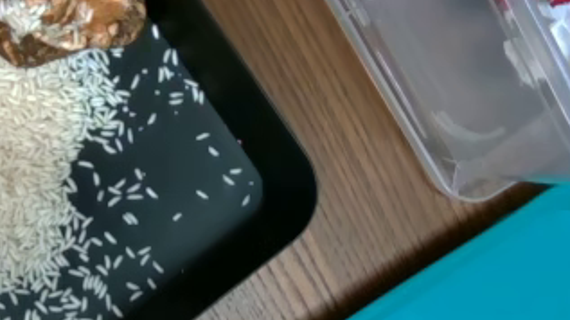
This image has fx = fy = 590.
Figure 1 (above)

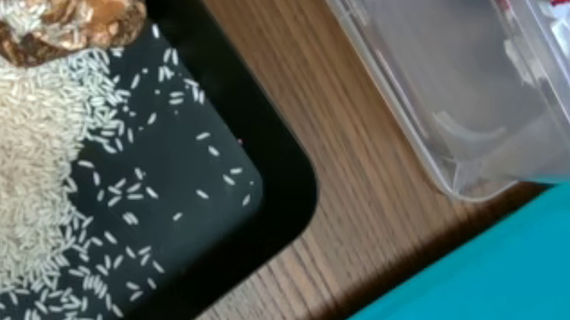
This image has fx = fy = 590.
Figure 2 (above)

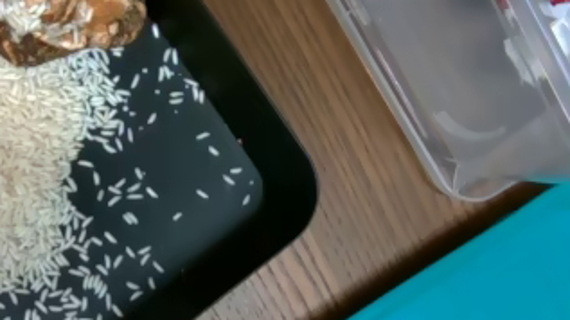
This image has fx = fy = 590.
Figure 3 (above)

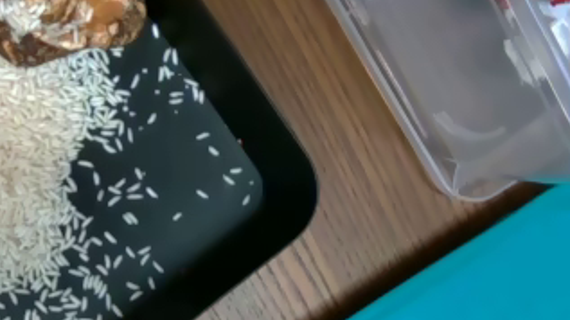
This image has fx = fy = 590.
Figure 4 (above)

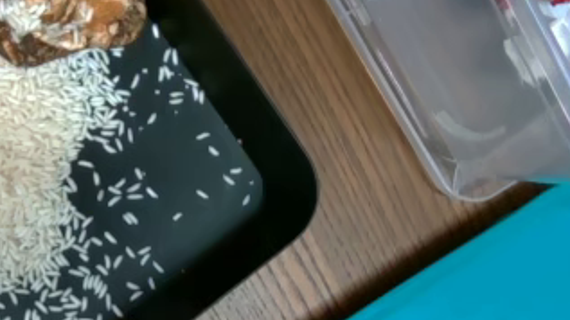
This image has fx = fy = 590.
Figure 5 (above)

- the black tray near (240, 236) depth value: 10.7 in.
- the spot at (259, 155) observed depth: 10.7 in.
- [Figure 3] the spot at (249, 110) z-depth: 10.1 in.
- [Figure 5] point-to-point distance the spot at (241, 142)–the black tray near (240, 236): 1.7 in.
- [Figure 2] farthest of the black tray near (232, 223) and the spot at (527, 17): The black tray near (232, 223).
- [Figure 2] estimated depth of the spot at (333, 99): 11.7 in.
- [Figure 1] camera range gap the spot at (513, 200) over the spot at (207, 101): 2.4 in.
